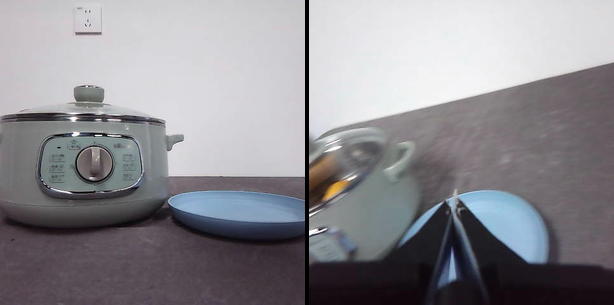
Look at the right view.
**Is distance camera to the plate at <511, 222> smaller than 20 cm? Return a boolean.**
false

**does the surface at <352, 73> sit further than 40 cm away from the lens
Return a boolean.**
true

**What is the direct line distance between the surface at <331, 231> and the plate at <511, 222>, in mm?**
approx. 227 mm

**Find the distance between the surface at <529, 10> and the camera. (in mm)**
approx. 656 mm

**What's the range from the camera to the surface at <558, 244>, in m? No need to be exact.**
approx. 0.34 m

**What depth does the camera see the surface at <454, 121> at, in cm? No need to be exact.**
approx. 72 cm

